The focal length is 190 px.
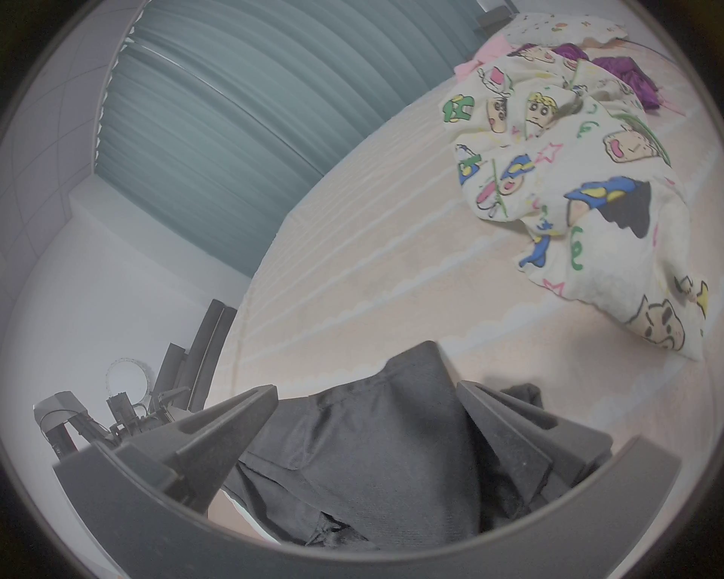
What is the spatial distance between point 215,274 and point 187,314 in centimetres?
57.1

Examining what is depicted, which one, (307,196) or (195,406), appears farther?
(195,406)

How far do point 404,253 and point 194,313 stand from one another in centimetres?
252.3

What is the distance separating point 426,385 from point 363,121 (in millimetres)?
1536

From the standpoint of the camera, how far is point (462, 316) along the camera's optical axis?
0.14 m

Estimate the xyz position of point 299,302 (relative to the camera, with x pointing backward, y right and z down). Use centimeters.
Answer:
(-35.9, -11.7, 2.3)

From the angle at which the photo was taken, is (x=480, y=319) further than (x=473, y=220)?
No

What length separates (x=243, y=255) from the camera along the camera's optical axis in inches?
79.20

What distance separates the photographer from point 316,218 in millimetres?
606

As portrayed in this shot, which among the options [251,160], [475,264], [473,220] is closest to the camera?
[475,264]

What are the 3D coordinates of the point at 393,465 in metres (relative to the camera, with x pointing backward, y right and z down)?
(-0.096, 0.020, 0.109)

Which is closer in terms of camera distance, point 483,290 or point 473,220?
point 483,290

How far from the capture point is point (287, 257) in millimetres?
596

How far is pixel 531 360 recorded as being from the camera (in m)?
0.09

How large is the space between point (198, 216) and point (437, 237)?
92.10 inches

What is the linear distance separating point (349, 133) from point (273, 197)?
32.56 inches

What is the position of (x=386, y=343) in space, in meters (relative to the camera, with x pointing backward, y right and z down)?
(-0.179, 0.024, 0.050)

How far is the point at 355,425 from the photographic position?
0.14 meters

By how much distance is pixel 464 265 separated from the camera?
0.16 meters

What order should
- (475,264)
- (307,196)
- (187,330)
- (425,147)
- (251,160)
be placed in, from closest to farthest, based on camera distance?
(475,264) < (425,147) < (307,196) < (251,160) < (187,330)

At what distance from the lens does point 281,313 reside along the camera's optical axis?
0.40 meters

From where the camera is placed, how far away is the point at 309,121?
1061mm

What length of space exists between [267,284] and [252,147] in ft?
4.28
